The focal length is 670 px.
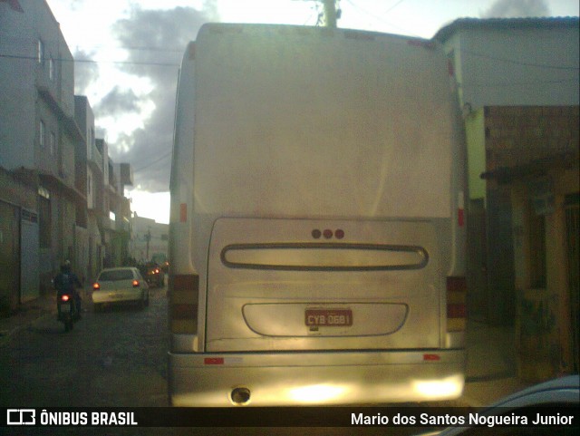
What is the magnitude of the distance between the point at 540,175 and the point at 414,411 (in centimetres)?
338

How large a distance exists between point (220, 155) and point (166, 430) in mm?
3192

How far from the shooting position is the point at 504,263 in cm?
1527

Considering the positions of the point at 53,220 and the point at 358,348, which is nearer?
the point at 358,348

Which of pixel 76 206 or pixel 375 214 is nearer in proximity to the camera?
pixel 375 214

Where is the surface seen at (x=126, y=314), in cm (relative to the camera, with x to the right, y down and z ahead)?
(-509, 299, 2084)

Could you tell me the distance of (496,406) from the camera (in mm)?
2664

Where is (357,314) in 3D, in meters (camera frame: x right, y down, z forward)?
(0.55, 0.78, 5.45)

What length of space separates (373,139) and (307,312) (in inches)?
60.3

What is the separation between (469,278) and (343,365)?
12.2 m

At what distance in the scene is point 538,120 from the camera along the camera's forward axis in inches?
583

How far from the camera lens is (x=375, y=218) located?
5500mm

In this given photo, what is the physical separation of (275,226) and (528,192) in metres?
4.84

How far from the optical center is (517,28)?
2191cm

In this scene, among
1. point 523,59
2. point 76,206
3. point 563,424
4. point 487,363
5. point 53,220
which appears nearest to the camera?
point 563,424

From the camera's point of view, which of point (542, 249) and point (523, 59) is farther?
point (523, 59)

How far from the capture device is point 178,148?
5.38 meters

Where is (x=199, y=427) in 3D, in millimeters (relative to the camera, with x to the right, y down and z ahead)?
(-928, 2155, 6898)

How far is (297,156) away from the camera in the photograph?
17.8ft

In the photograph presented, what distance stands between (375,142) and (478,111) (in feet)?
35.9

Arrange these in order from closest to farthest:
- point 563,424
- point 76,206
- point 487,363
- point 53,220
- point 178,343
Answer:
point 563,424, point 178,343, point 487,363, point 53,220, point 76,206

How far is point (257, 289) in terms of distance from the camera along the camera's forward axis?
534cm

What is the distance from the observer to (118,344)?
1352 cm
